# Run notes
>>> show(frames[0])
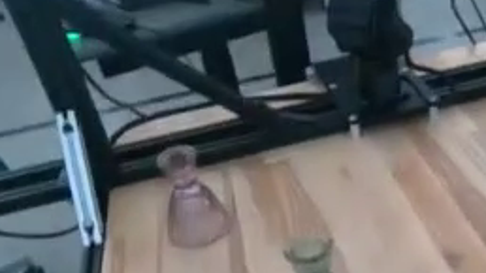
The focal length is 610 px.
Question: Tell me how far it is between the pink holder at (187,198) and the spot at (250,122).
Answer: About 20.5 cm

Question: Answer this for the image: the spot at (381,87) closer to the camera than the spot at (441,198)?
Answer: No

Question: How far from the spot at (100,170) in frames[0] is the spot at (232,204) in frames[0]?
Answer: About 17.7 cm

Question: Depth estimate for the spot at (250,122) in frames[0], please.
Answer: About 82.9 cm

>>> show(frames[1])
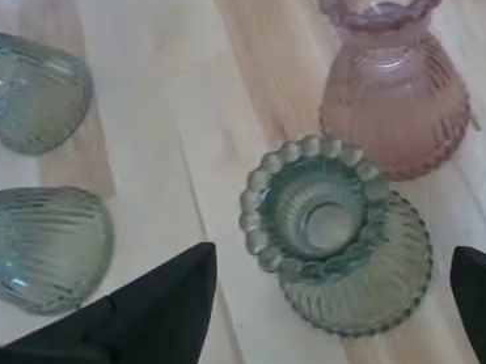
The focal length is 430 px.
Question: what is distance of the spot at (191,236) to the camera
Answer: About 21.9 cm

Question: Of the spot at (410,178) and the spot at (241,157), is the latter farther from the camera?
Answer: Yes

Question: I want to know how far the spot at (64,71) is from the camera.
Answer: About 26.7 cm

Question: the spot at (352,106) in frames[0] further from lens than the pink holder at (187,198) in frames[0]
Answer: Yes

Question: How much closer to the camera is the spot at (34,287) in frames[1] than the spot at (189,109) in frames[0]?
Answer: 71.6 cm

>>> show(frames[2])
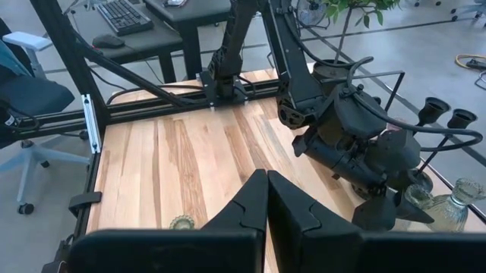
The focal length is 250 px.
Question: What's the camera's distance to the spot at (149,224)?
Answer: About 48.4 cm

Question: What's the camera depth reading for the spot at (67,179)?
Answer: About 162.3 cm

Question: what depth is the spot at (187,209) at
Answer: About 50.9 cm

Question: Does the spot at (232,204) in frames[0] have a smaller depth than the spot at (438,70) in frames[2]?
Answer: Yes

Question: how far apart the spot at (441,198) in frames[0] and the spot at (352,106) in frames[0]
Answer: About 21.0 cm

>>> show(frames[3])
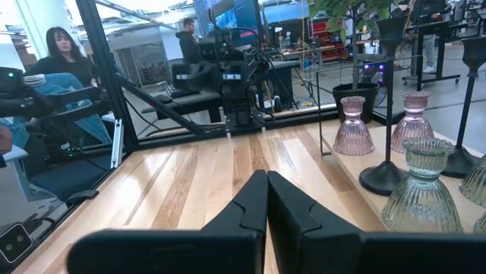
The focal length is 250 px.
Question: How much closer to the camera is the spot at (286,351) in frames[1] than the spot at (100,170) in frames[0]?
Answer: 60.4 cm

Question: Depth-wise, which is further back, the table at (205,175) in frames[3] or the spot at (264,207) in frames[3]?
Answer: The table at (205,175) in frames[3]

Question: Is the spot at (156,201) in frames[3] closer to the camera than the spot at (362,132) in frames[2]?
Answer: No

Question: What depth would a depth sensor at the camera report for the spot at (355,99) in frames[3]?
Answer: About 42.3 cm

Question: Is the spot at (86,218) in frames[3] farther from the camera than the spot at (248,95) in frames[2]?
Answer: No

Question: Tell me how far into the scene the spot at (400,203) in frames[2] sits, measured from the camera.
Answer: About 32.7 cm

